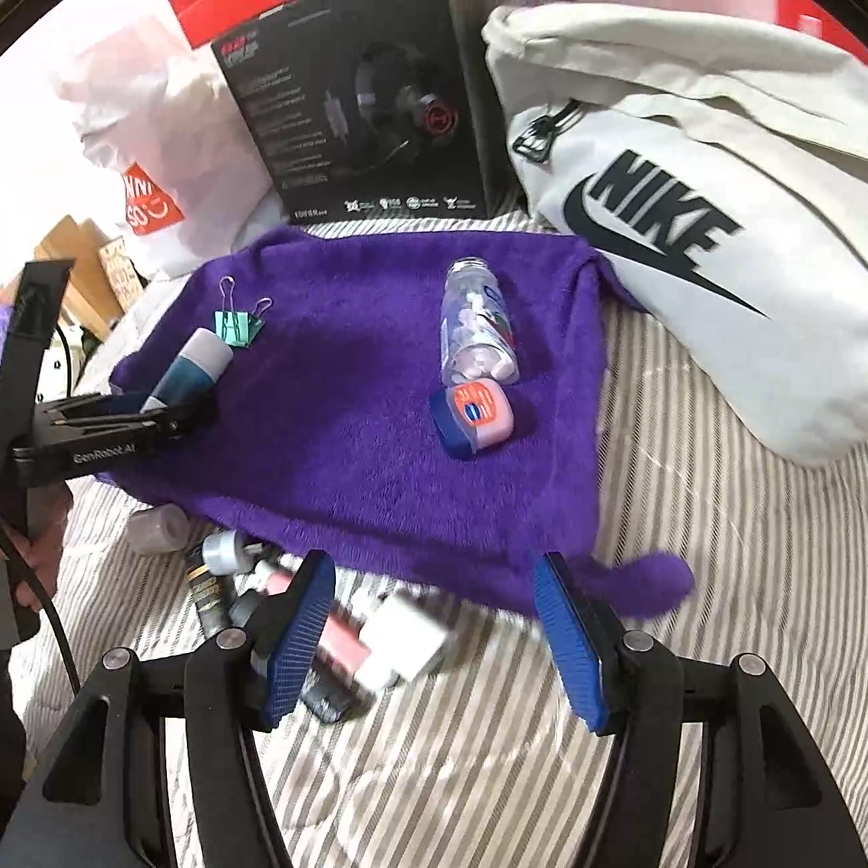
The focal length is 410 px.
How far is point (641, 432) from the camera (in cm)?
18.9
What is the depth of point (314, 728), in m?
0.150
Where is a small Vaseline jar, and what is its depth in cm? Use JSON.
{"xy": [473, 417], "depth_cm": 18.4}
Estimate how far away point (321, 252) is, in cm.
26.7
